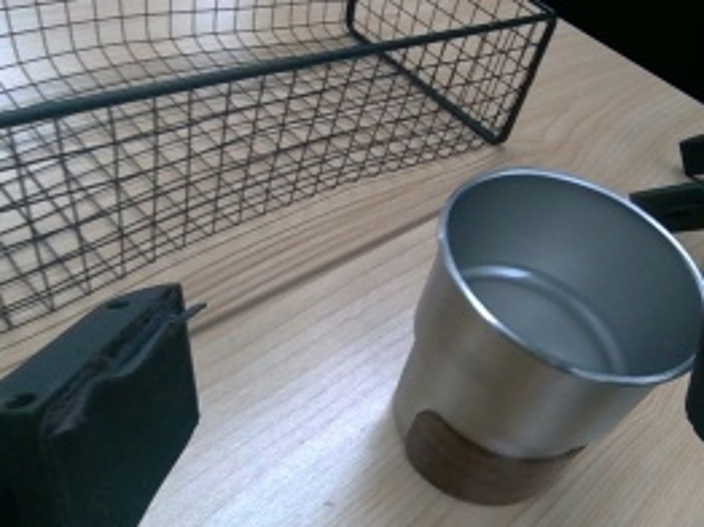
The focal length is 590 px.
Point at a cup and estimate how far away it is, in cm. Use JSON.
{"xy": [557, 318], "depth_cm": 19.8}
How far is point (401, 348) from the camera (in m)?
0.232
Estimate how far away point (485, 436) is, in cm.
16.6
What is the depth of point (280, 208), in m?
0.269
